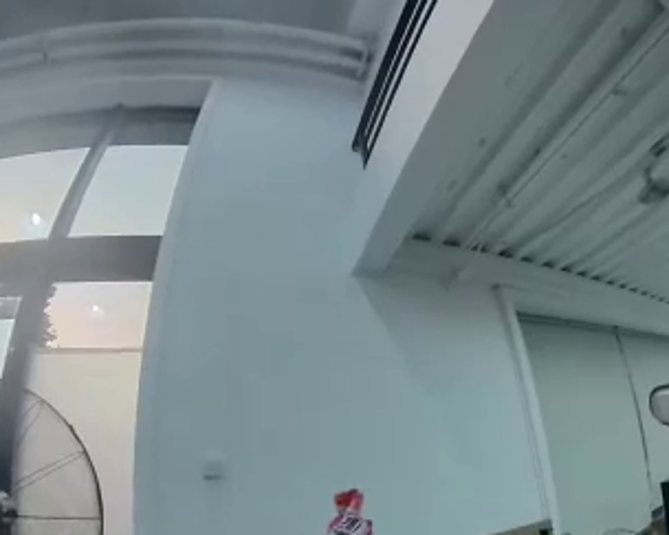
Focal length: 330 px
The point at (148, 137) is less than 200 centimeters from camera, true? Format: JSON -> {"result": false}
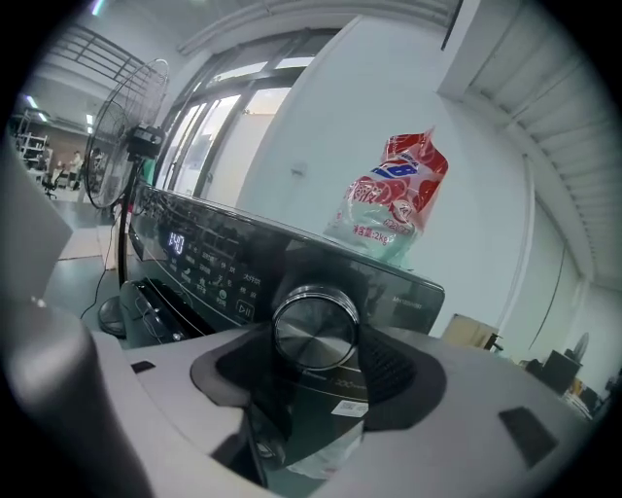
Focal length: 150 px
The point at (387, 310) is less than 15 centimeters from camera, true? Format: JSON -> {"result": true}
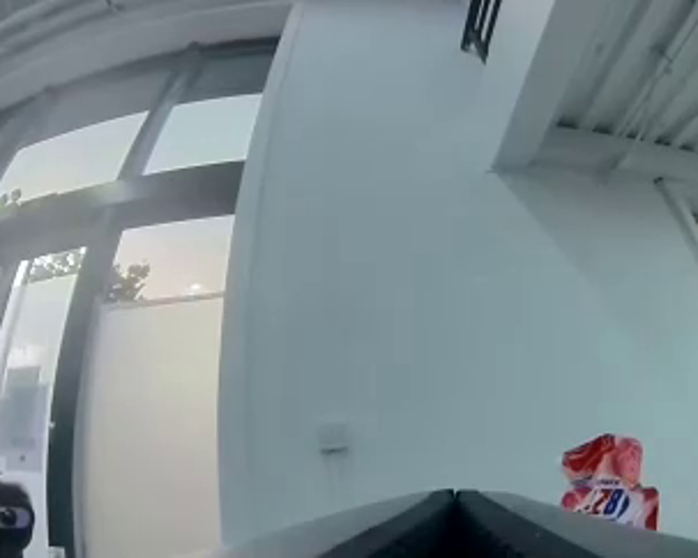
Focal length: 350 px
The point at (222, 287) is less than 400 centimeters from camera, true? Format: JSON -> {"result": true}
